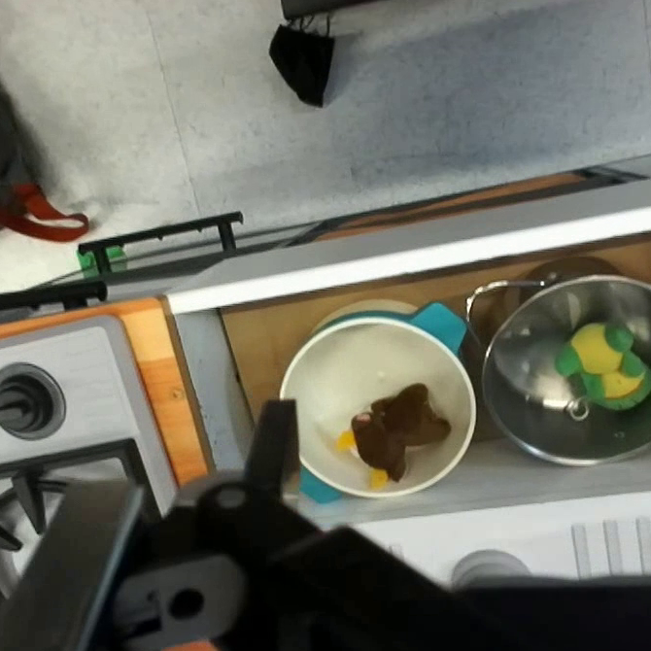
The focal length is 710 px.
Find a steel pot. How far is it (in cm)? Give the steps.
Pixel: (573, 432)
Edge pixels: (581, 277), (594, 463)
Apparent span = √((594 − 581)² + (463 − 277)²) = 186 px
Real span ≈ 12.0 cm
Depth = focal length × real span ÷ apparent span = 710 × 12.0 ÷ 186 = 45.8 cm
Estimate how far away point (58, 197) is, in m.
1.079
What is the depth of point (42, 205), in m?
1.012
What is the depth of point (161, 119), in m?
1.030
